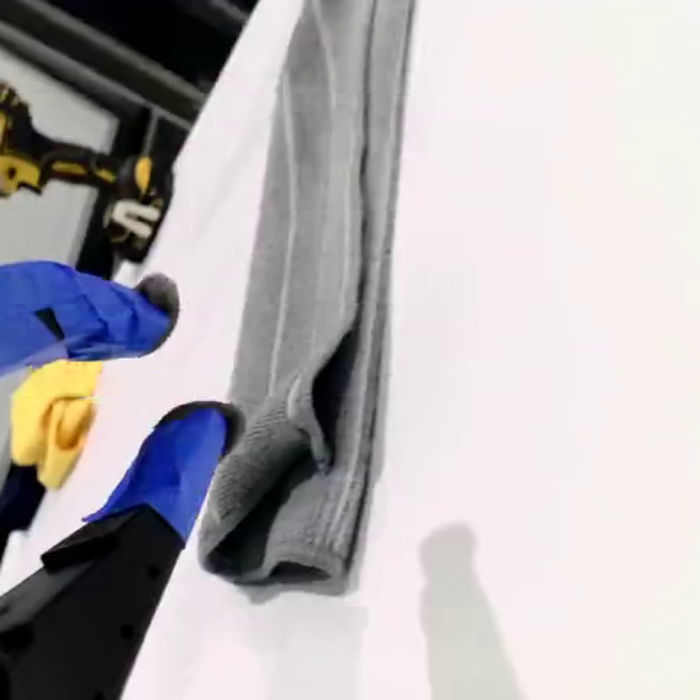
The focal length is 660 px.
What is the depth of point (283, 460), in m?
0.227
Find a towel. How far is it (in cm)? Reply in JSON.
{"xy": [330, 277], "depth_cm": 25.1}
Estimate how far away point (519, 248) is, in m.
0.184
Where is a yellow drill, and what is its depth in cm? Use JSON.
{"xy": [5, 137], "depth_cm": 45.7}
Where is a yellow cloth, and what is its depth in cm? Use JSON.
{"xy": [54, 422], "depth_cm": 55.1}
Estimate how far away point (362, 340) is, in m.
0.225
